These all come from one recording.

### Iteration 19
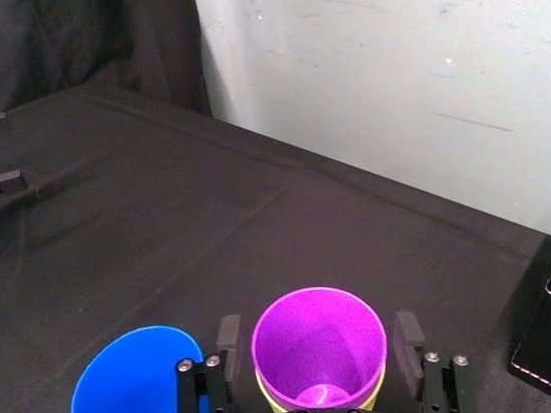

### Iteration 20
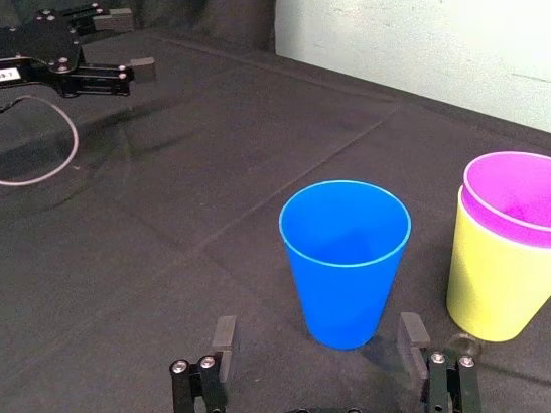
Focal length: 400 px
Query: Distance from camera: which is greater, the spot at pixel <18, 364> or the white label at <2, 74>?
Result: The farther one is the white label at <2, 74>.
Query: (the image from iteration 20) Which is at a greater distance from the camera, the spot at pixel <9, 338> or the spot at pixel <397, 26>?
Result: It would be the spot at pixel <397, 26>.
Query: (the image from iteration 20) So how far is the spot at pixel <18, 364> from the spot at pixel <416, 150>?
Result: Somewhere around 35.5 cm.
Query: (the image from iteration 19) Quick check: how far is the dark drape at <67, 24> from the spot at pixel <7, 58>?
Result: Somewhere around 11.6 cm.
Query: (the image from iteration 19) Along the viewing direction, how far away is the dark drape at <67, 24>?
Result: I'd say 72.7 cm.
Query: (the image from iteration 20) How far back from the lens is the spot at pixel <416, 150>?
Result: Somewhere near 38.2 cm.
